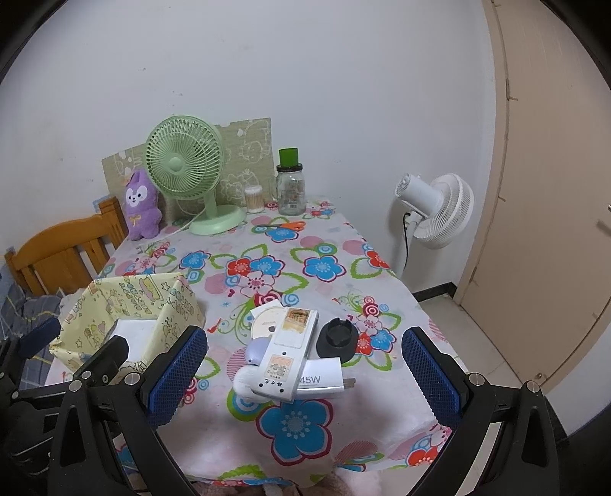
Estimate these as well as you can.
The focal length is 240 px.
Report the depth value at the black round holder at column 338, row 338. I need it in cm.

30.5 centimeters, roughly.

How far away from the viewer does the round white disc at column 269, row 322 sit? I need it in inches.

11.8 inches.

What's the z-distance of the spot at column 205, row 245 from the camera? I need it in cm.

That's 54.7 centimeters.

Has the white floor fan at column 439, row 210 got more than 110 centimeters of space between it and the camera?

no

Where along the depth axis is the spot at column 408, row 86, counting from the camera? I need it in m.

The camera is 0.607 meters from the spot at column 408, row 86.

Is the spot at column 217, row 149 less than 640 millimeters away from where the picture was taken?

yes

